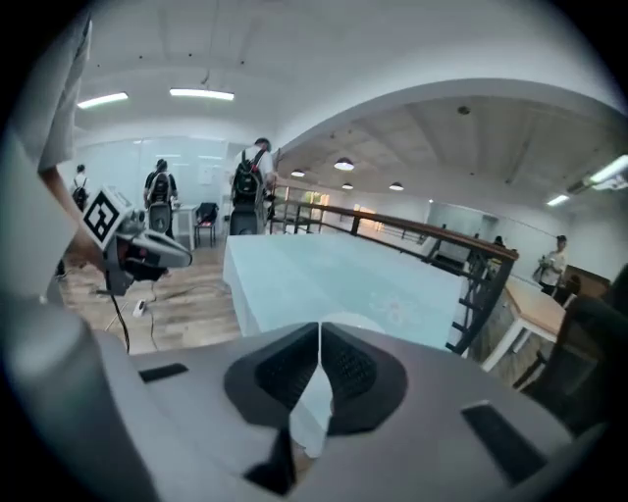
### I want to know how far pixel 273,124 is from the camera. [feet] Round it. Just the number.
10

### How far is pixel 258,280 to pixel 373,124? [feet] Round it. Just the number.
16

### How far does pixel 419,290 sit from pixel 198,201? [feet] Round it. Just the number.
14

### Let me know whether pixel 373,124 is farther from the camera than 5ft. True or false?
true

